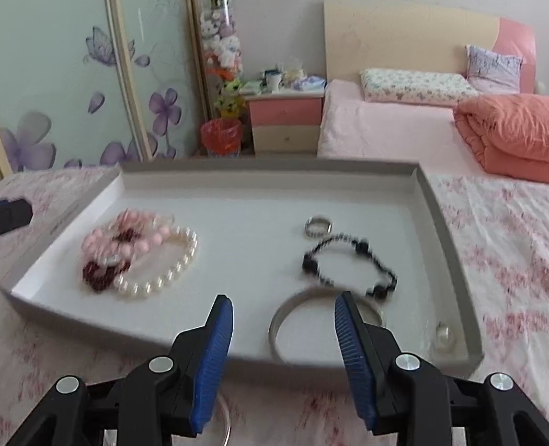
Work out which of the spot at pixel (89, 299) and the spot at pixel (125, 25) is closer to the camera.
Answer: The spot at pixel (89, 299)
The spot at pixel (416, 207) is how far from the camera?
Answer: 26.7 centimeters
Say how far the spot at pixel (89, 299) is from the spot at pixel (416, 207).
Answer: 28.6 centimeters
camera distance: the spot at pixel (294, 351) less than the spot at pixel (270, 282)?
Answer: Yep
